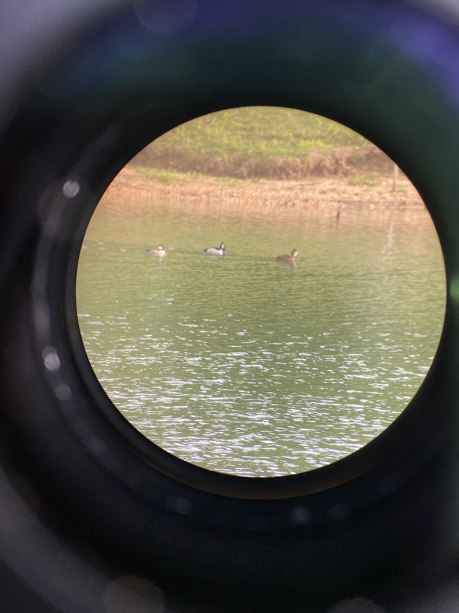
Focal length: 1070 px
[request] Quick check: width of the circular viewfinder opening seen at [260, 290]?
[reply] 22 mm
